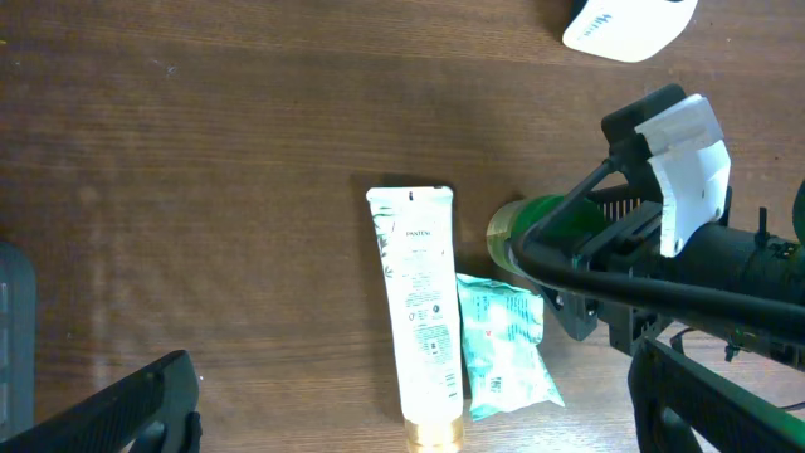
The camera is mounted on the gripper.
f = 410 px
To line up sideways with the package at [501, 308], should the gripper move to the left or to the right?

right

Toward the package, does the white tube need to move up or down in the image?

down

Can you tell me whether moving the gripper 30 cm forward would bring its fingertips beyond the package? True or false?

true

